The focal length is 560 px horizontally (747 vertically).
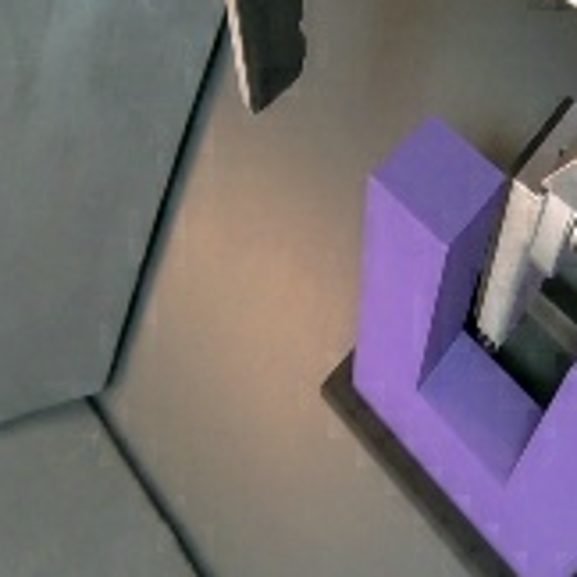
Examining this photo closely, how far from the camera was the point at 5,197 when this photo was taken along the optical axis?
33.9 cm

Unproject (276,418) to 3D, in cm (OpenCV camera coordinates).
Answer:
(-0.6, 5.4, 31.0)

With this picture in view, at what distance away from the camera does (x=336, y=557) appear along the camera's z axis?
29.1 cm

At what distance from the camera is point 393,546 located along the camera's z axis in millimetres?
270

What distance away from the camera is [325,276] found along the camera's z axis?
0.937 feet

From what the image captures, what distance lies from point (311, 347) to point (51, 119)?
17.5cm

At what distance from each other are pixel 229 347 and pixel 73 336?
0.371ft

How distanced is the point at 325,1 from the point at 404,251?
0.148m

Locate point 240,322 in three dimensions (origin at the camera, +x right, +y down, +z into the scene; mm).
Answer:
(-26, 15, 321)

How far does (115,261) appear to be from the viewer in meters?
0.356

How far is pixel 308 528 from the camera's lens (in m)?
0.301

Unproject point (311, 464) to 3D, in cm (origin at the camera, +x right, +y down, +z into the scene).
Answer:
(1.3, 7.1, 29.7)

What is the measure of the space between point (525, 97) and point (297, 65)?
110 millimetres

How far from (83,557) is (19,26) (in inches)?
9.24

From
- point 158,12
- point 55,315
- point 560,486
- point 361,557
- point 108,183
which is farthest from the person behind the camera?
point 55,315

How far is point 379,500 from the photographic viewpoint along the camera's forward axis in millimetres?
274

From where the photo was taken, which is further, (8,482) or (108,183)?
(8,482)

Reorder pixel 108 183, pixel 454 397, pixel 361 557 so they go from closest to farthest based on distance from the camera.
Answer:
1. pixel 454 397
2. pixel 361 557
3. pixel 108 183

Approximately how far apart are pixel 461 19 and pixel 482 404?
0.414 feet

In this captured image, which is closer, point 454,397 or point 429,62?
point 454,397

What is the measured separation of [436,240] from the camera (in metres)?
0.152

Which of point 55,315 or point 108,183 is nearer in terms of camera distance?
point 108,183

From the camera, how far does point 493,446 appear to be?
0.191 metres
